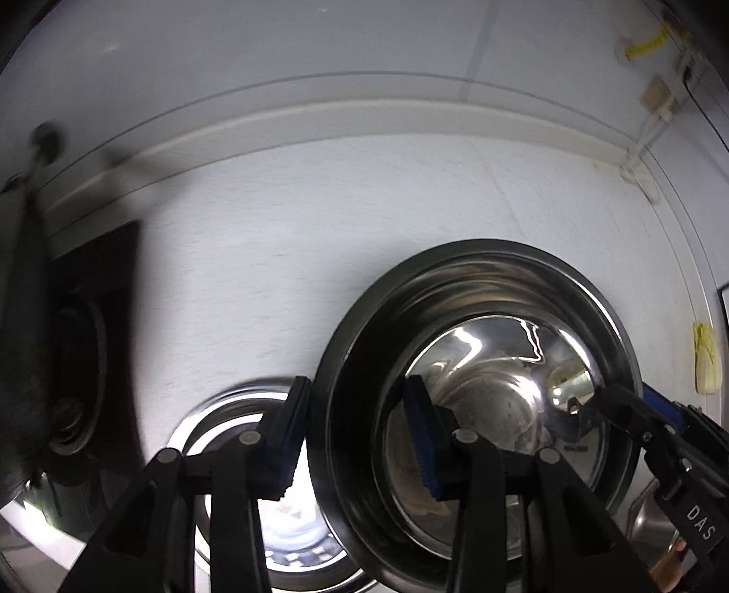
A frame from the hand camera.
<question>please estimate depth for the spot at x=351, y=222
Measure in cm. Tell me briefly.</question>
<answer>Seen from the camera, the spot at x=351, y=222 lies at a depth of 27.4 centimeters.</answer>
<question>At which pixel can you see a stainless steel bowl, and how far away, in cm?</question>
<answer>x=480, y=348, 15.1 centimeters</answer>
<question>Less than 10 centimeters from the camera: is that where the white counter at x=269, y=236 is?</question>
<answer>no</answer>
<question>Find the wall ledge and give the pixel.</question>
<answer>x=363, y=119</answer>
